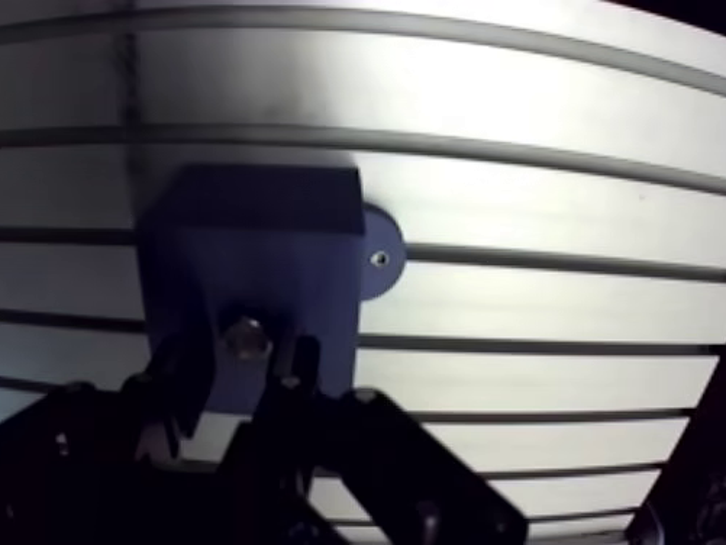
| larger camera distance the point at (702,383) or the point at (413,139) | The point at (702,383) |
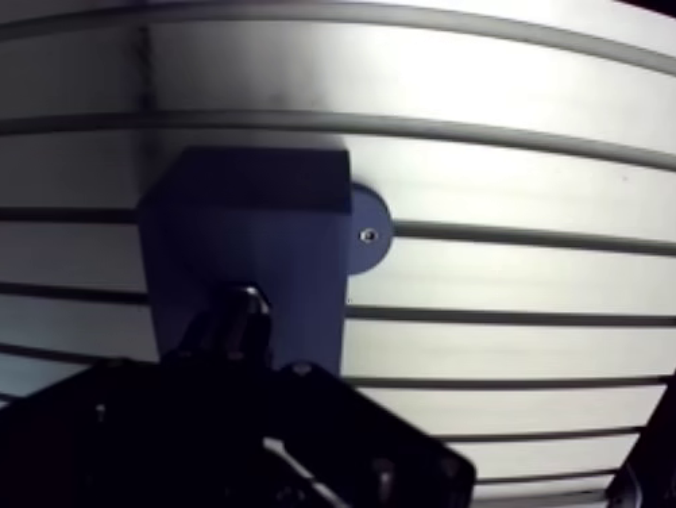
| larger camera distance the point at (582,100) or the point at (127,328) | The point at (127,328) |
